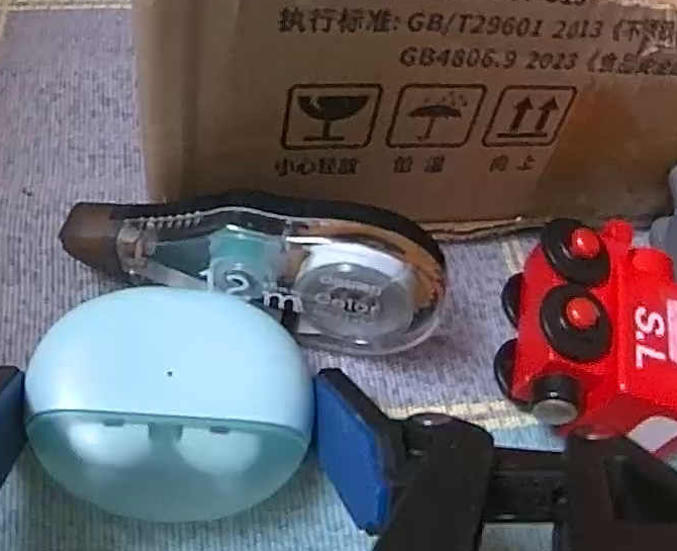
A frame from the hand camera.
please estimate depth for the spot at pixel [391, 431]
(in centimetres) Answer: 10.9
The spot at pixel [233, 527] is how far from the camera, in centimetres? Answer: 14.8
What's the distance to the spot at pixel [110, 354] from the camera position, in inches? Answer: 4.9
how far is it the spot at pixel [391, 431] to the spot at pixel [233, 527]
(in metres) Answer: 0.056
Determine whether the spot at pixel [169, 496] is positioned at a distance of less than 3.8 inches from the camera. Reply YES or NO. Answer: NO
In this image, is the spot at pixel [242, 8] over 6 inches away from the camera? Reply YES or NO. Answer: NO
